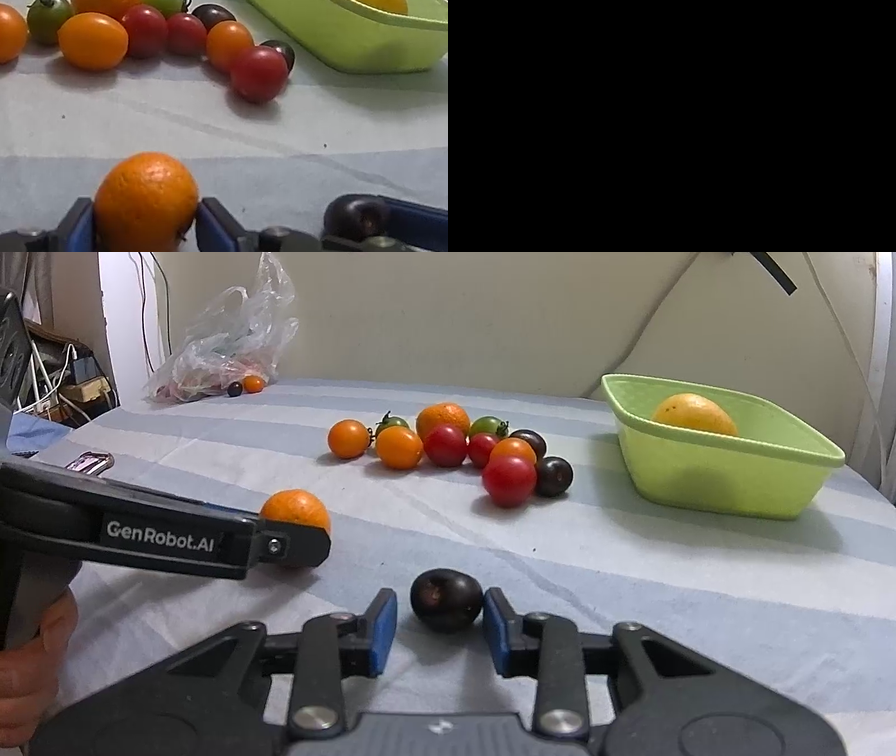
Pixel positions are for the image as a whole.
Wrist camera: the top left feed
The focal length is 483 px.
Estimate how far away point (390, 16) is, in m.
0.269
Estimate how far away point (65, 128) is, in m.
0.211
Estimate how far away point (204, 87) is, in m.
0.263
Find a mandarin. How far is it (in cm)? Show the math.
Location: (146, 207)
Endpoints: (101, 183), (187, 230)
Apparent size = √((187 - 101)² + (230 - 183)²) = 98 px
Actual size ≈ 3.0 cm
Distance = focal length · actual size / apparent size = 483 · 3.0 / 98 = 14.8 cm
